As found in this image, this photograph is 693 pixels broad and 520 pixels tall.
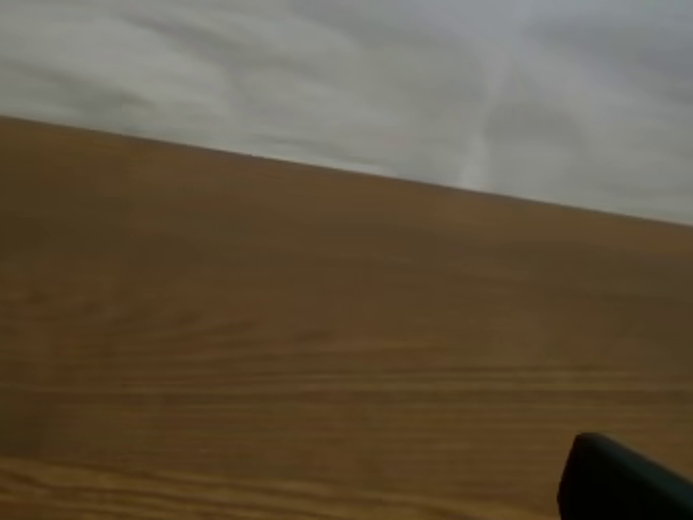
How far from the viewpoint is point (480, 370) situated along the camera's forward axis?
1.442 feet

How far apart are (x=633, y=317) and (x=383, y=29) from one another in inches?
12.44

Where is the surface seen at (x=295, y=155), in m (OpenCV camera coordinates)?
(-0.052, -0.104, 0.652)

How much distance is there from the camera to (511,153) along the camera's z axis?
0.69 metres

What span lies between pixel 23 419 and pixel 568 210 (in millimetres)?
575

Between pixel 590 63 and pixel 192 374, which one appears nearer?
pixel 192 374

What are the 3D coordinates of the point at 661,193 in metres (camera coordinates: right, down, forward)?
(0.321, -0.070, 0.741)

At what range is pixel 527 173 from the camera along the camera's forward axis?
70.2 cm

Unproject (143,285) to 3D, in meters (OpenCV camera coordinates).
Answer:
(-0.133, 0.017, 0.418)

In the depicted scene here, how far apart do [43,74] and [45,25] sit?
0.149 ft

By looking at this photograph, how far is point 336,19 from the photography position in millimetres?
585

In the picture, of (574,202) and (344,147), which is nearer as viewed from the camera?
(344,147)

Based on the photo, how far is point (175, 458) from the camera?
31.1 centimetres

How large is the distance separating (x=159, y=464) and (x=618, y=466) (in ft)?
0.85

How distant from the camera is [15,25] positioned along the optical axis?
0.54m

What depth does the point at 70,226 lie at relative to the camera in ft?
1.49

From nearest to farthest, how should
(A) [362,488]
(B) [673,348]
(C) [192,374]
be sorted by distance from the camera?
(A) [362,488]
(C) [192,374]
(B) [673,348]

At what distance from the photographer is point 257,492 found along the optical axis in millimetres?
309

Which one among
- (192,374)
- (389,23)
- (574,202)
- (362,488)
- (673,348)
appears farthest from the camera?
(574,202)

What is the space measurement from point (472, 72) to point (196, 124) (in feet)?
0.87

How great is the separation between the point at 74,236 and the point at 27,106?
21.6 cm

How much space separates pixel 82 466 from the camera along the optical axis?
0.29m

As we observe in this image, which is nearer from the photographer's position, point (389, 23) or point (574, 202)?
point (389, 23)
